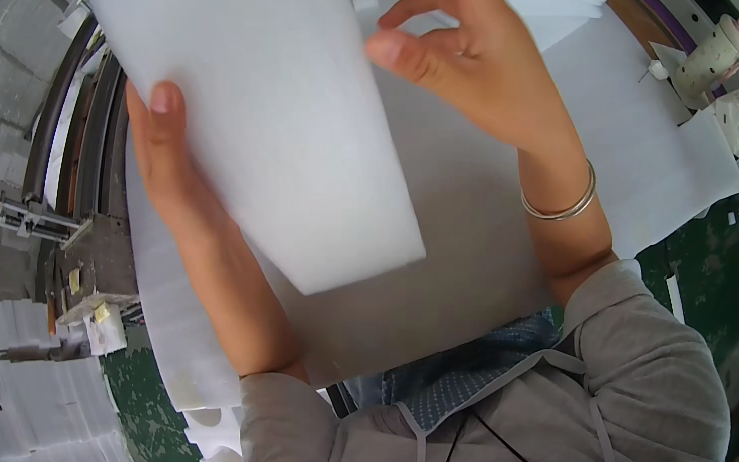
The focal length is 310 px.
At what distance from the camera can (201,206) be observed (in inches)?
5.67

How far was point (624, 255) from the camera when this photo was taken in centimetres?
30.3

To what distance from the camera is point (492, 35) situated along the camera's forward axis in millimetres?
104

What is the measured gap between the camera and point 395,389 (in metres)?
0.410

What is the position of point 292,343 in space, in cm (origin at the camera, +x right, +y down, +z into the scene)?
(-8.6, 12.1, 31.4)

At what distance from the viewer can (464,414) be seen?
231 mm

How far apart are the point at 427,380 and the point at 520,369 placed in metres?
0.183

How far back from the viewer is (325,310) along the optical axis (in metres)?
0.328

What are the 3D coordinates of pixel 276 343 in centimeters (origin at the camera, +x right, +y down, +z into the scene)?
(-9.3, 10.9, 28.0)

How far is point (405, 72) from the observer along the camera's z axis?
0.371 ft

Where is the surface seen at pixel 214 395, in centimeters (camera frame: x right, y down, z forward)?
(-24.0, 24.7, 37.8)

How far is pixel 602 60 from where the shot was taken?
338 millimetres

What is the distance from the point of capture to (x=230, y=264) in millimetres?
195
